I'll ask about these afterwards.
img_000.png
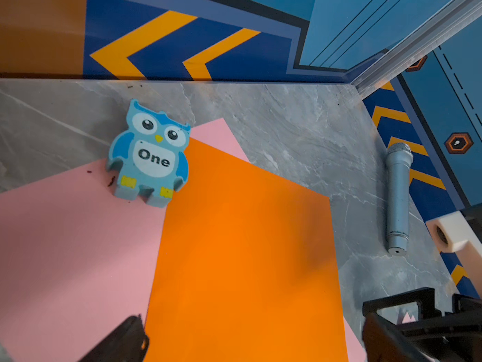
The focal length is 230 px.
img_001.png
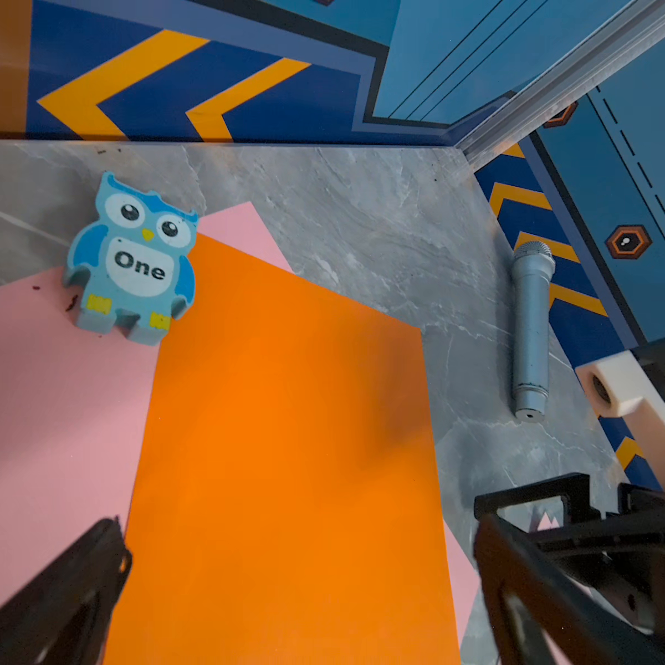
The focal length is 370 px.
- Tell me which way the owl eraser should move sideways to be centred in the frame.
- Right
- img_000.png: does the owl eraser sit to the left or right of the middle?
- Left
